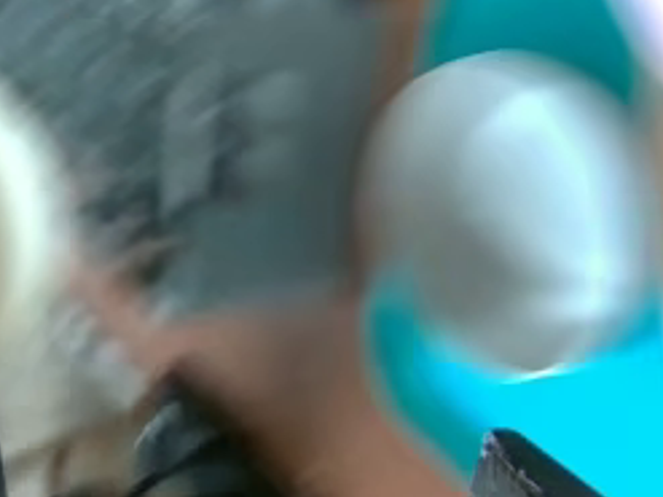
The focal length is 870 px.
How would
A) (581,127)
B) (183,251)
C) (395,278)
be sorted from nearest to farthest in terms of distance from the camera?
(581,127), (183,251), (395,278)

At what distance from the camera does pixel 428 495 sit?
1.525 feet

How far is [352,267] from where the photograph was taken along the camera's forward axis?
1.576ft

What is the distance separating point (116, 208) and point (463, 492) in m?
0.236

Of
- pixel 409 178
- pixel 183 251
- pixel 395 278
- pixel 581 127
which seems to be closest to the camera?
pixel 581 127

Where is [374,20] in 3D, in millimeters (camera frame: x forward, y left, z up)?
(416, -20, 110)

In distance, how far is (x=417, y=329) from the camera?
0.450 meters

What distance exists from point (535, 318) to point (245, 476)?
0.251 metres

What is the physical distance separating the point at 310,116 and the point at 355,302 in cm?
11.7

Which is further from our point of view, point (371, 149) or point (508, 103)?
point (371, 149)

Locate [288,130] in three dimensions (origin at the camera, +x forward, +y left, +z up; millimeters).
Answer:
(418, 21, 57)

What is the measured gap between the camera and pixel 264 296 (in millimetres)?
455

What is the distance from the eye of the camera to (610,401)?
368 mm

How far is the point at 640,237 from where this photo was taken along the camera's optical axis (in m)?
0.343

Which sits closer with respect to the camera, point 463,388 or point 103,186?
point 463,388

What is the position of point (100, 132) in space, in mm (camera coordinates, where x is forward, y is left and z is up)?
(514, 141, 70)

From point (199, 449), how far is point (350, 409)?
5.09 inches

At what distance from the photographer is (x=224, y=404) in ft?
2.013

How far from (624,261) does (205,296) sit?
195 mm

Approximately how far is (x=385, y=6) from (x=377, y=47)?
2.0 centimetres

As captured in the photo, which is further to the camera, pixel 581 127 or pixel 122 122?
pixel 122 122

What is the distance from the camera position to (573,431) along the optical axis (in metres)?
0.384

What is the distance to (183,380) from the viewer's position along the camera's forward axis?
64.3 centimetres
